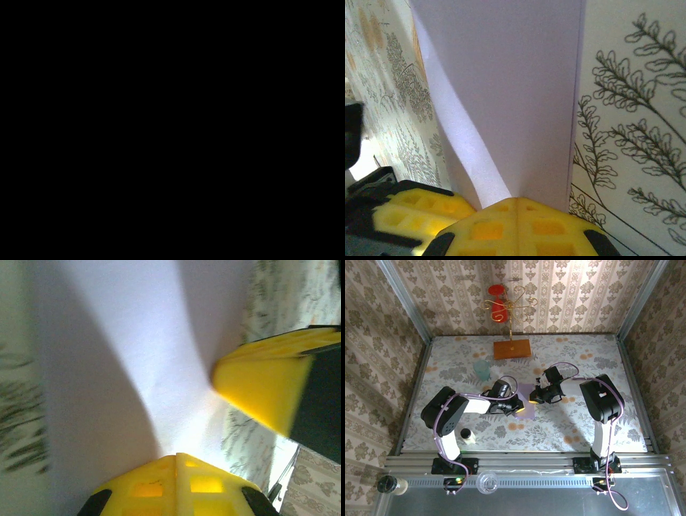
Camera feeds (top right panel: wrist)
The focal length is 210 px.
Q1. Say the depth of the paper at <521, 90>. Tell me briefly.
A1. The scene depth at the paper at <521, 90> is 70 mm.

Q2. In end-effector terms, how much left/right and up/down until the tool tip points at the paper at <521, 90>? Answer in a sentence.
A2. Aiming the tool tip at the paper at <521, 90> without moving forward requires 0 mm right and 53 mm up.

